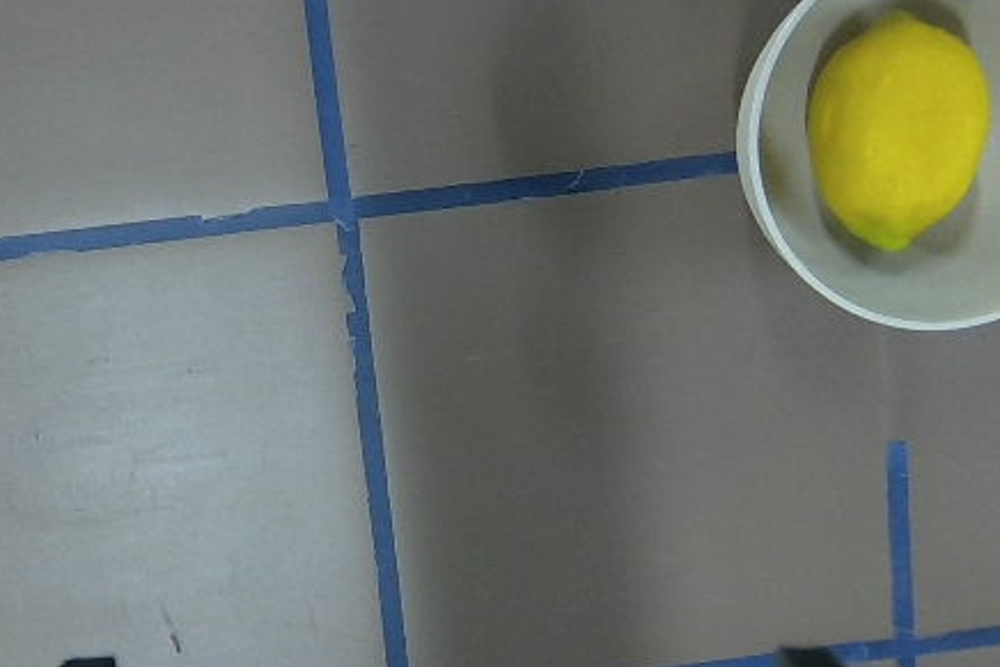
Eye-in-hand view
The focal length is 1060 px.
From this photo, how wide is the lemon at column 897, row 104, in mm? A rough figure will do. Tell me briefly. The physical width of the lemon at column 897, row 104 comes out to 67 millimeters.
distance from camera to the lemon at column 897, row 104, in mm? A rough figure will do. Tell me briefly. The lemon at column 897, row 104 sits 409 millimeters from the camera.
